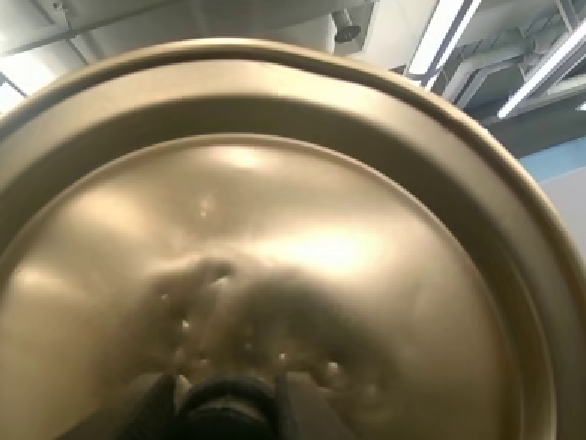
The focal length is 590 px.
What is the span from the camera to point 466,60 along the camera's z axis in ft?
14.310

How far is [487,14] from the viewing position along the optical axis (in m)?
3.730

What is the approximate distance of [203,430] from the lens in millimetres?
109

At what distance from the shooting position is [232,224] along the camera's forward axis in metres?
0.141

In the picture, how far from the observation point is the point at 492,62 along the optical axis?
4.312 metres

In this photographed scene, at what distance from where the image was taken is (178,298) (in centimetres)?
14.0

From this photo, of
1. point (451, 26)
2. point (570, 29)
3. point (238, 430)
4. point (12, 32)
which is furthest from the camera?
point (570, 29)

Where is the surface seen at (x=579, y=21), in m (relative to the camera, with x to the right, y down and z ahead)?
(1.738, -1.204, 3.609)

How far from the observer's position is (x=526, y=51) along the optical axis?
4268 millimetres

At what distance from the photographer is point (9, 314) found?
14.0cm

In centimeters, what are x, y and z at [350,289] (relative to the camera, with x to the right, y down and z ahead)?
(1.4, 1.7, 13.9)

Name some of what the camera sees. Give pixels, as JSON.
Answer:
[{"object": "lid", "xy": [398, 272]}]

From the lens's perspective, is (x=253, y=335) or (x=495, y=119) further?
(x=495, y=119)

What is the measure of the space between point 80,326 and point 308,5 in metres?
2.663

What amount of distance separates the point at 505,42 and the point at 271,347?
181.81 inches

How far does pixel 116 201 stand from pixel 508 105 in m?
5.119

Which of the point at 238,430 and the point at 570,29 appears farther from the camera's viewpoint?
the point at 570,29

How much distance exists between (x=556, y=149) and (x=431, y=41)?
3.879 m
